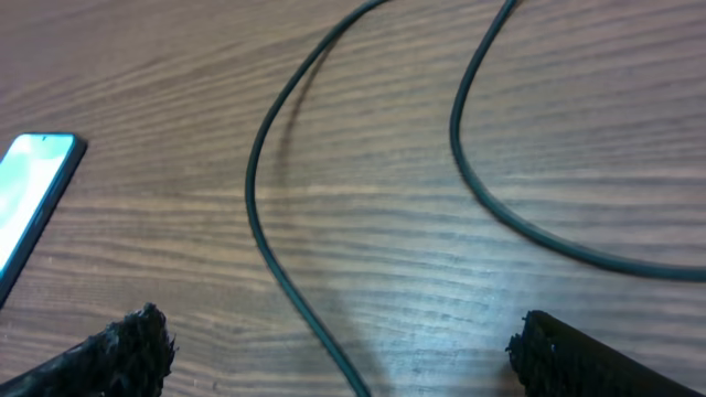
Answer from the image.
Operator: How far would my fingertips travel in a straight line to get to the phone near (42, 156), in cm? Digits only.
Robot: 28.4
